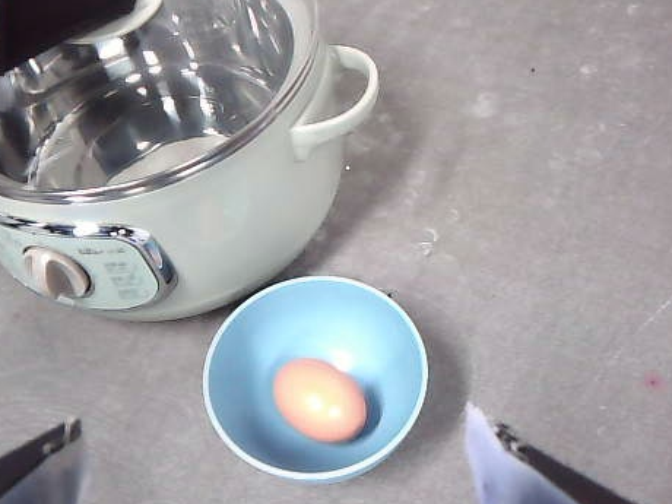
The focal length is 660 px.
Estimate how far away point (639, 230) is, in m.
0.432
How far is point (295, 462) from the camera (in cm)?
36.3
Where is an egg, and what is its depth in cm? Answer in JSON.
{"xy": [317, 401], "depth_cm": 36.3}
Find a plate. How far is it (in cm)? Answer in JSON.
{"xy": [243, 401], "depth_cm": 38.0}
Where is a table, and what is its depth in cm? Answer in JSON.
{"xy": [563, 152], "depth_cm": 47.7}
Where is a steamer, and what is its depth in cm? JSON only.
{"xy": [228, 240], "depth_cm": 37.5}
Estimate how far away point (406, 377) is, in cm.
36.0
